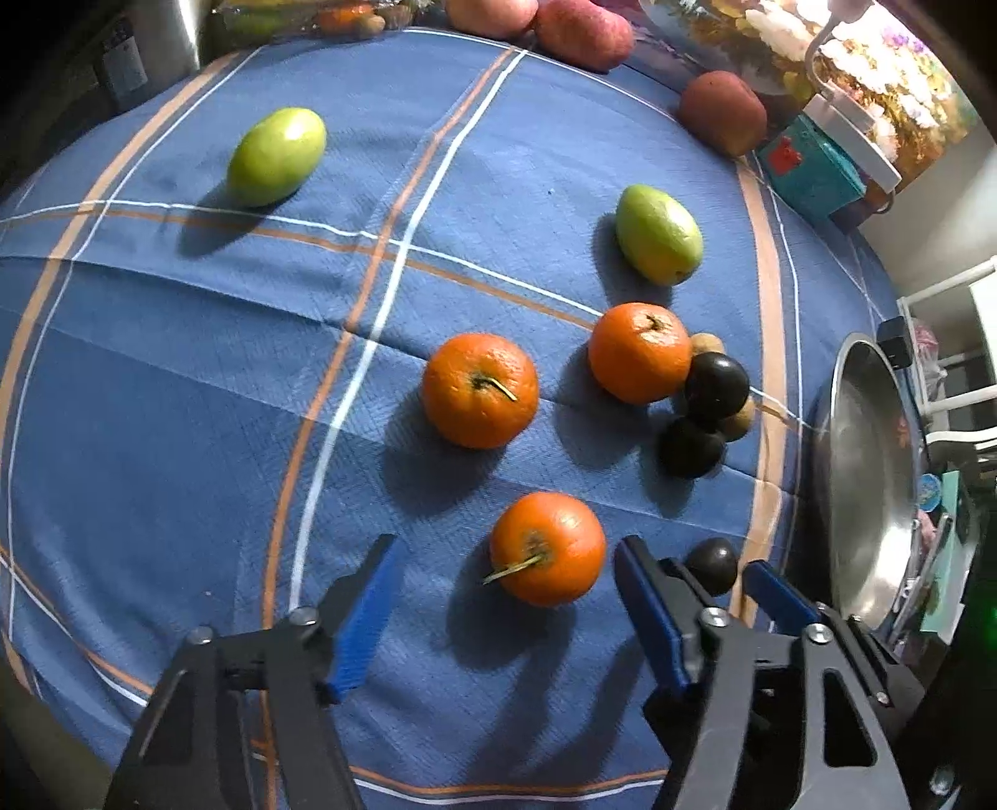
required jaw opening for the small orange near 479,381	3.5 centimetres
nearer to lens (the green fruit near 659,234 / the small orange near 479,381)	the small orange
